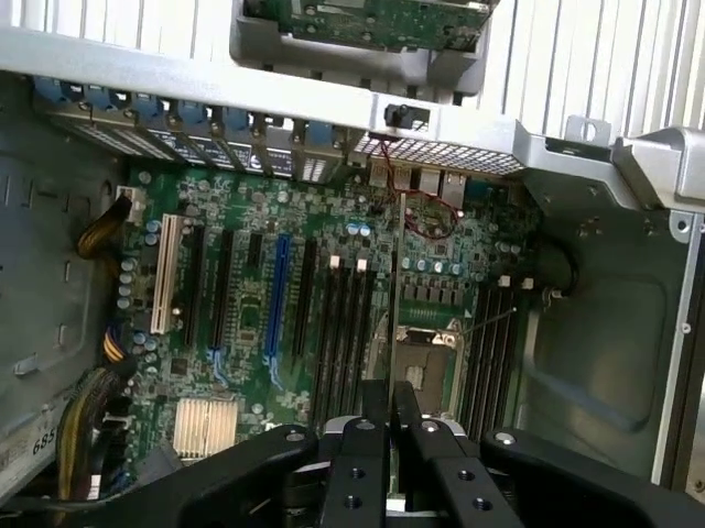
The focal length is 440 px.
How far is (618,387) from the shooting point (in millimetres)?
261

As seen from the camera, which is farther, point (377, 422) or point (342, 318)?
point (342, 318)

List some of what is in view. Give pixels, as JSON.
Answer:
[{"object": "ram", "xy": [394, 297]}]

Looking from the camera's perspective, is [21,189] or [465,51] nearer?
[21,189]

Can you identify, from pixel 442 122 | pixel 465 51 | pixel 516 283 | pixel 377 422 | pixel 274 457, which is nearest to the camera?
pixel 274 457

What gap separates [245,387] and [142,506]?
271mm

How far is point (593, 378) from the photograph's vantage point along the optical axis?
0.936ft

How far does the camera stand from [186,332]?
1.065 feet

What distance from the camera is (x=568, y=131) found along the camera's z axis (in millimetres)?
217

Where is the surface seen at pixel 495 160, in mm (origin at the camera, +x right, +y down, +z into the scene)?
(75, -57, 226)

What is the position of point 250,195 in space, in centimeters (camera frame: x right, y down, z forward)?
(-7.7, -5.7, 33.3)

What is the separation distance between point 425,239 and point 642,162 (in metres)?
0.17

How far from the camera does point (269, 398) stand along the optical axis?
1.118ft

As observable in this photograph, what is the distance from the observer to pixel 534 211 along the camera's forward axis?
362 millimetres

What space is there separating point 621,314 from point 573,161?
0.11m

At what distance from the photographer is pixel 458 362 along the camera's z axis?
36.1cm

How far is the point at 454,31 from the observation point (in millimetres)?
300

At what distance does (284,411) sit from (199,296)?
0.369ft
